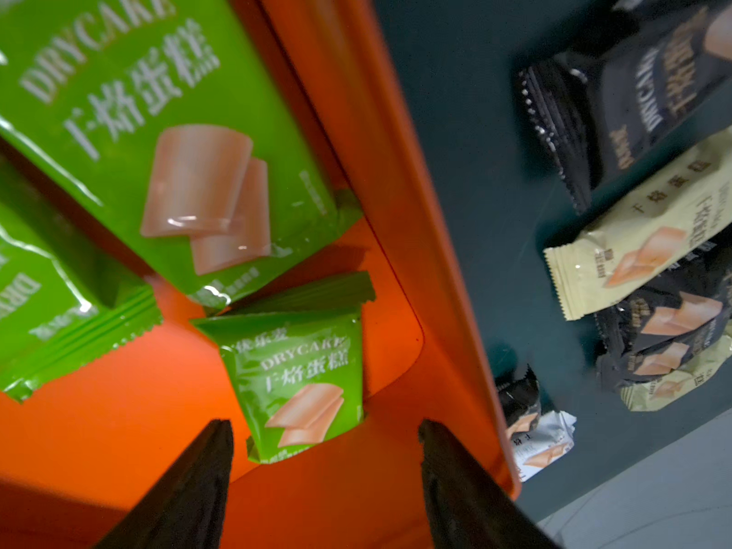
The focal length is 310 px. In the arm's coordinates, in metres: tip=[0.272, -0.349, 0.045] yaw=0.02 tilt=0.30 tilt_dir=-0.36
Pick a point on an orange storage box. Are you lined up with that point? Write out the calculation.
Orange storage box: pixel (43, 467)
Going straight down, the gripper lands at: (314, 392)
Offset right in the picture ≈ -0.099 m
Offset up in the picture ≈ -0.024 m
Picture right, in the arm's axes = (cos(yaw), sin(yaw)) = (cos(0.02), sin(0.02)) = (1.000, 0.020)
Picture up, in the arm's axes = (-sin(yaw), cos(yaw)) = (-0.020, 1.000)
Move = offset right × picture right + offset up × picture up = -0.099 × (1.000, 0.020) + (-0.024) × (-0.020, 1.000) = (-0.099, -0.026) m
Target = tip + move = (0.272, -0.349) + (-0.099, -0.026) = (0.173, -0.375) m
Length of the move = √((-0.099)² + (-0.026)²) = 0.102 m
Lined up (within 0.02 m)? 0.102 ≥ 0.02, so no
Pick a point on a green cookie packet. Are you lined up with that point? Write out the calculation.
Green cookie packet: pixel (12, 302)
Going straight down, the gripper lands at: (314, 392)
Offset right in the picture ≈ -0.065 m
Offset up in the picture ≈ 0.053 m
Picture right, in the arm's axes = (cos(yaw), sin(yaw)) = (cos(0.02), sin(0.02)) = (1.000, 0.020)
Picture up, in the arm's axes = (-sin(yaw), cos(yaw)) = (-0.020, 1.000)
Move = offset right × picture right + offset up × picture up = -0.065 × (1.000, 0.020) + 0.053 × (-0.020, 1.000) = (-0.066, 0.052) m
Target = tip + move = (0.272, -0.349) + (-0.066, 0.052) = (0.206, -0.297) m
Length of the move = √((-0.066)² + 0.052²) = 0.084 m
Lined up (within 0.02 m)? 0.084 ≥ 0.02, so no
